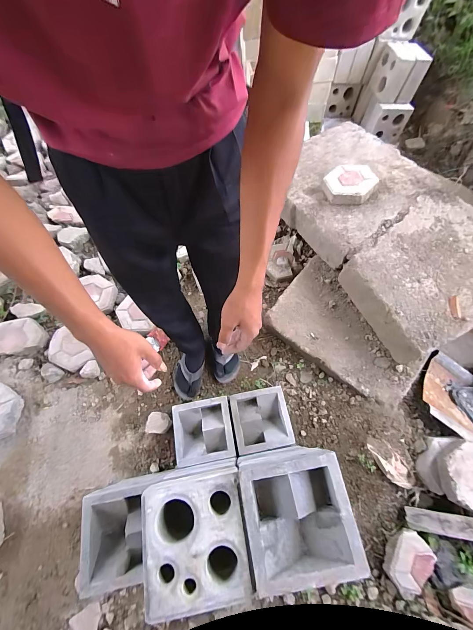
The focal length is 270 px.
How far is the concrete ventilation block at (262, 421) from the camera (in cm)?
100.9
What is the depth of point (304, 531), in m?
0.50
